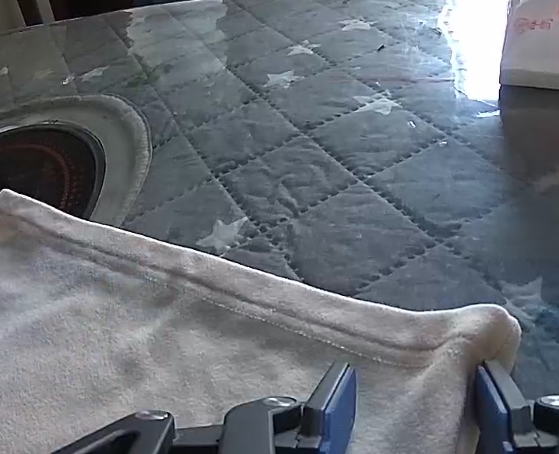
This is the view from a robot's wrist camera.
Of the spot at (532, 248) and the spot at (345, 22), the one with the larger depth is the spot at (345, 22).
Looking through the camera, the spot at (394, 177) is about 26.1 cm away.
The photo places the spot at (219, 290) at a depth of 21.8 cm.
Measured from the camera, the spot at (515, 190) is 23.6 cm away.
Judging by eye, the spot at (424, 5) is 41.8 cm from the camera.
